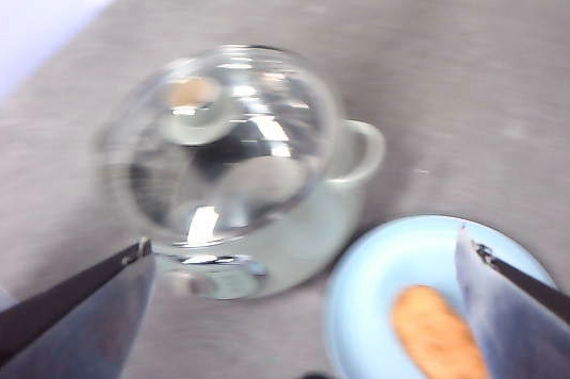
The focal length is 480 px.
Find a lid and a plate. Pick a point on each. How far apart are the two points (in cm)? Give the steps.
Lid: at (253, 165), depth ≈ 58.2 cm
Plate: at (407, 251), depth ≈ 47.5 cm
Offset across the image ≈ 18.5 cm
Depth offset = 58.2 - 47.5 = 10.7 cm
Straight-line distance = sqrt(offset across the image^2 + depth offset^2) = sqrt(18.5^2 + 10.7^2) = 21.4 cm
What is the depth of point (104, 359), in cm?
10.3
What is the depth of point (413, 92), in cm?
61.1
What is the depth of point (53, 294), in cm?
9.4
